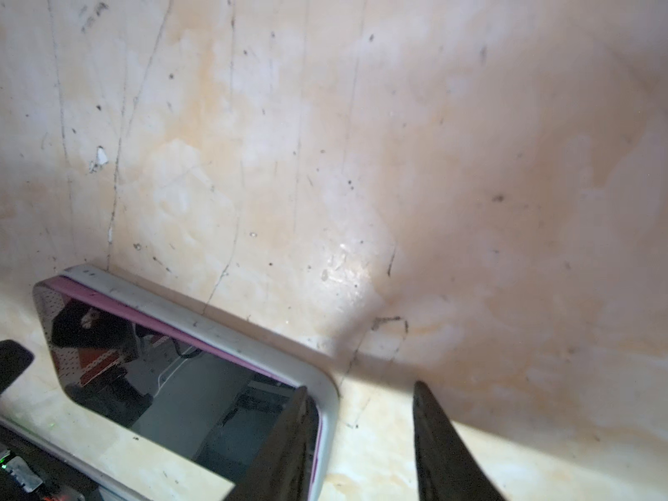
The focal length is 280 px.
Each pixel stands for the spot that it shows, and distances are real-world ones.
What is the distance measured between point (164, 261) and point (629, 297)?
15.5 centimetres

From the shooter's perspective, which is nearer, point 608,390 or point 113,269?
point 608,390

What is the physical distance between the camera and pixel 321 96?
7.4 centimetres

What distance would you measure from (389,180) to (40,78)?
0.14m

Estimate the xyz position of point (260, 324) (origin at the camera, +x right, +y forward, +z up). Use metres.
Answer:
(-0.028, 0.115, -0.027)

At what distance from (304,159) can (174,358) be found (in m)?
0.10

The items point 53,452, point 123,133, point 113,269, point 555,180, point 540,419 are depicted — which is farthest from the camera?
point 53,452

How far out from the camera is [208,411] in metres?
0.14

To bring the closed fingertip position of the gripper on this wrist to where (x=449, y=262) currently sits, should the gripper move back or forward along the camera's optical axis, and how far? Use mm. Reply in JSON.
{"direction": "back", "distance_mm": 20}

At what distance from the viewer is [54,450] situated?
11.18 inches

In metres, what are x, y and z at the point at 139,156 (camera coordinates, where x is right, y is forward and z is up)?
(-0.071, 0.110, 0.033)

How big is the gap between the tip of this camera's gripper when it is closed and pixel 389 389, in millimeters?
13

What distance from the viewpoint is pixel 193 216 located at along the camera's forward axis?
109 millimetres

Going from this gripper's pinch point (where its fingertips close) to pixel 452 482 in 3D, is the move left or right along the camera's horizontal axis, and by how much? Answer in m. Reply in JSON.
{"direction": "right", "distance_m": 0.017}

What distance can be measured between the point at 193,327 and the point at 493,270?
4.49 inches

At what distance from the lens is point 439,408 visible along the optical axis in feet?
0.26

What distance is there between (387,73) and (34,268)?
218mm

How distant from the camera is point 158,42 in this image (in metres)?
0.09

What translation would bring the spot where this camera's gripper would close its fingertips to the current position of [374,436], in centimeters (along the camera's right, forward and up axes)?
(0.9, 1.5, -1.9)

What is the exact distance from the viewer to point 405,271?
0.08 m

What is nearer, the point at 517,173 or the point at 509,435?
the point at 517,173

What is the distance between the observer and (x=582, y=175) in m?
0.06

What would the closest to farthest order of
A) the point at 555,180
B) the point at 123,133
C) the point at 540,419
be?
1. the point at 555,180
2. the point at 540,419
3. the point at 123,133

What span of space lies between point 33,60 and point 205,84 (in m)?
0.08

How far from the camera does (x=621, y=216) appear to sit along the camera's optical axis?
0.06 m

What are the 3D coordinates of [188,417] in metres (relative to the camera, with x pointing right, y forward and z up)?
(-0.071, 0.148, -0.077)
